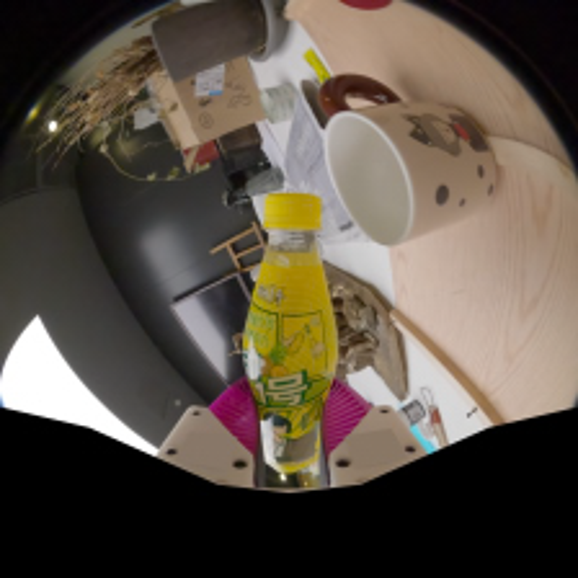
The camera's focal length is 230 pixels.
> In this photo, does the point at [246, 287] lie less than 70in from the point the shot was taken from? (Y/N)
N.
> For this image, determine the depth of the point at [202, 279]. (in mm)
2387mm.
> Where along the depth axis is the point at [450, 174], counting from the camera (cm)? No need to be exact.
8cm.
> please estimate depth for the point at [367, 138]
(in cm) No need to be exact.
12cm.
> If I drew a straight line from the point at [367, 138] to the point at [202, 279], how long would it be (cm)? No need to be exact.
248cm.
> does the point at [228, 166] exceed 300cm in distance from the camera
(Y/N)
N.
